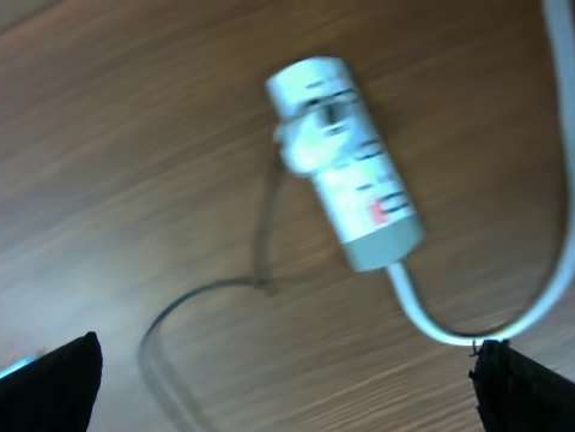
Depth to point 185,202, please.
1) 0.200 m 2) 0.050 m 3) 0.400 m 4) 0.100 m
3
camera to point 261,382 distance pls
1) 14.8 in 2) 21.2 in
1
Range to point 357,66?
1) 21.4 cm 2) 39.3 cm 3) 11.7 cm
2
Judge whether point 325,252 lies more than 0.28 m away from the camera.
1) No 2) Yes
2
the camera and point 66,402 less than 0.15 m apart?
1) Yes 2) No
1
